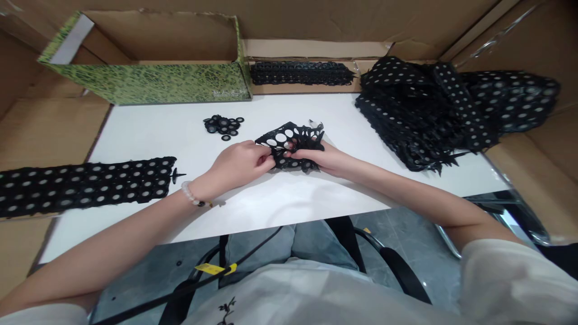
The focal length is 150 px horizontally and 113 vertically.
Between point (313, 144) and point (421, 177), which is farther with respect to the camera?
point (421, 177)

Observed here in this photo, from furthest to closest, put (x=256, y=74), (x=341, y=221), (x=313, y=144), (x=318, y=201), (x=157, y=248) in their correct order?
(x=157, y=248), (x=341, y=221), (x=256, y=74), (x=318, y=201), (x=313, y=144)

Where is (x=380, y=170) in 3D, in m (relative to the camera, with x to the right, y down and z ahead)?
(0.140, 0.022, 0.235)

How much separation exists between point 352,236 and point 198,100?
70.8 centimetres

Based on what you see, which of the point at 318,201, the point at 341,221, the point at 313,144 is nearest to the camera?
the point at 313,144

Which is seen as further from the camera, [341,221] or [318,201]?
[341,221]

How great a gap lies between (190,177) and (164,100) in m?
0.248

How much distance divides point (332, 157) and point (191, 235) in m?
0.285

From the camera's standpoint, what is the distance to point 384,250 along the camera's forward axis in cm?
40.8

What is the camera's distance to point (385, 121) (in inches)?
13.54

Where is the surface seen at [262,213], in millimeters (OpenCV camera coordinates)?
(-56, 124, 256)

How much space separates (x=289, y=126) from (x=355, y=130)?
0.193 meters

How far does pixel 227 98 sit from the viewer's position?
0.353m

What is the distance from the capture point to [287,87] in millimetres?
397

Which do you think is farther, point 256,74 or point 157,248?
point 157,248

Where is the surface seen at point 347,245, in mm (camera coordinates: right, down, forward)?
(180, 382, 492)

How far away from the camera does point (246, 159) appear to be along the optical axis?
227mm

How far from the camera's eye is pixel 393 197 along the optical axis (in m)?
0.255

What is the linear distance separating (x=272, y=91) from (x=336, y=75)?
0.207m

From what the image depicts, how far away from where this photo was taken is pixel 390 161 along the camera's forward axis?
0.325 metres

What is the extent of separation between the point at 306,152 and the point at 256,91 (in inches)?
11.48

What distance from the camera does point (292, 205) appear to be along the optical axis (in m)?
0.266

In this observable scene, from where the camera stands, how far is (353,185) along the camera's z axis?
0.288m
